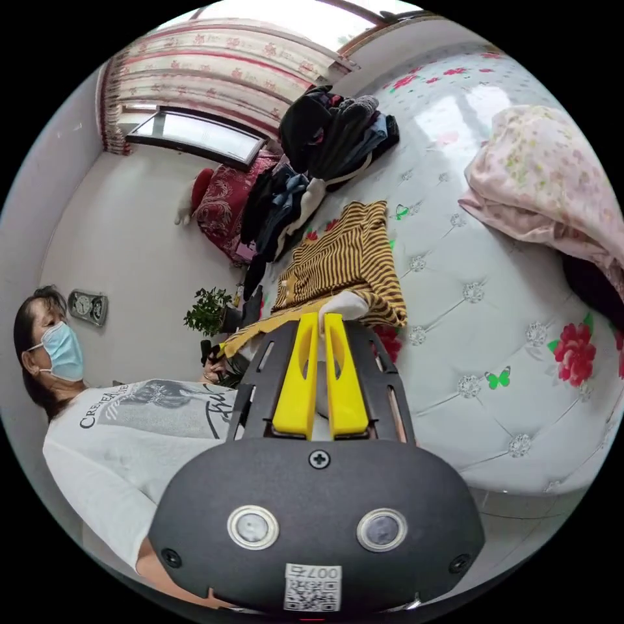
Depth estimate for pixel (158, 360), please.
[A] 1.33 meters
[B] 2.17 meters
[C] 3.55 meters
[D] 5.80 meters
A
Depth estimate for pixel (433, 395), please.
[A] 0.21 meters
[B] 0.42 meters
A
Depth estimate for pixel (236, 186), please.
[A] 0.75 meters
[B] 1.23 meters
B
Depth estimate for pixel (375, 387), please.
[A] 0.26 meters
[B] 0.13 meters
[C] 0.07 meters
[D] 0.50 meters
C
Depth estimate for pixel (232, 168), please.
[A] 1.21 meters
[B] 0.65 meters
A
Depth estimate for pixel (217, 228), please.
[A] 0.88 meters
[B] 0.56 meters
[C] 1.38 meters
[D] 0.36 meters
C
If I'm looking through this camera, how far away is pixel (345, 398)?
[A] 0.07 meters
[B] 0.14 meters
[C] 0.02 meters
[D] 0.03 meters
A
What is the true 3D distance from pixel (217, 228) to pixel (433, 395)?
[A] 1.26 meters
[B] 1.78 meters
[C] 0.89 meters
B
